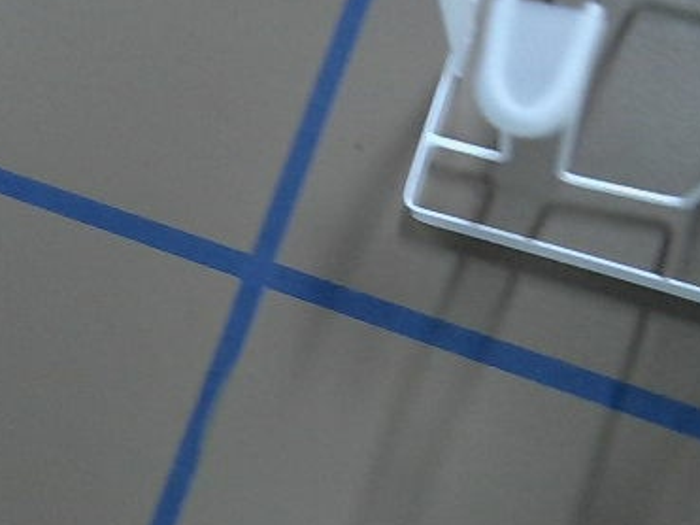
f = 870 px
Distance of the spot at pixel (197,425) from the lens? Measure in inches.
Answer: 12.7 in
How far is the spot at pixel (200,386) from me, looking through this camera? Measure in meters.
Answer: 0.324 m
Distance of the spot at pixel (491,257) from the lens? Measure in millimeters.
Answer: 311 mm
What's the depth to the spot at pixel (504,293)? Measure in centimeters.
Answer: 30.8 cm
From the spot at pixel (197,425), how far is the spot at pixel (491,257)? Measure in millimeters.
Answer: 124 mm
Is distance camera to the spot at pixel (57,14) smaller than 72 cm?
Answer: yes
